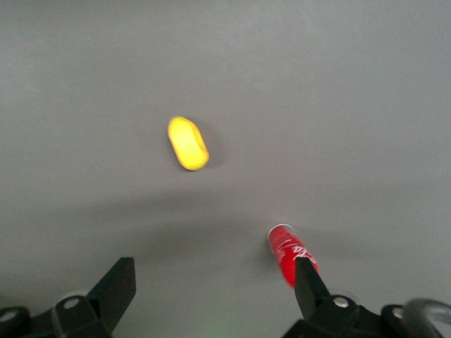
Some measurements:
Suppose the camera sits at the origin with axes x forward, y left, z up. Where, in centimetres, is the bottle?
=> (39.4, -8.7, -12.5)
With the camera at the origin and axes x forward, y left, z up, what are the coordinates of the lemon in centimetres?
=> (38.6, 5.8, 3.6)
